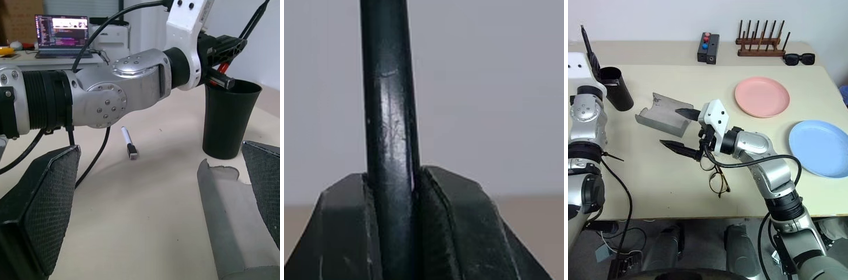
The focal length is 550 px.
Input: Please tell me the depth of the black marker at <385, 54> as seen from the camera. [m] Tell me briefly.
Output: The depth is 0.098 m.
Input: Which of these is closer to the viewer: pixel <372, 259> or pixel <395, 126>? Tell me briefly.
Output: Pixel <372, 259> is closest.
Input: Camera distance of pixel <385, 164>? [m] Tell me briefly.
Output: Maybe 0.090 m.
Input: depth of pixel <352, 235>
[m] Tell me briefly.
Output: The camera is 0.072 m from pixel <352, 235>.
Input: How do pixel <521, 269> and pixel <372, 81> compare, which is closer to the camera? Tell me briefly.
Output: Pixel <521, 269> is closest.
Input: Estimate the camera's range to pixel <463, 255>. [m] Tell me briefly.
Output: Depth: 0.069 m.
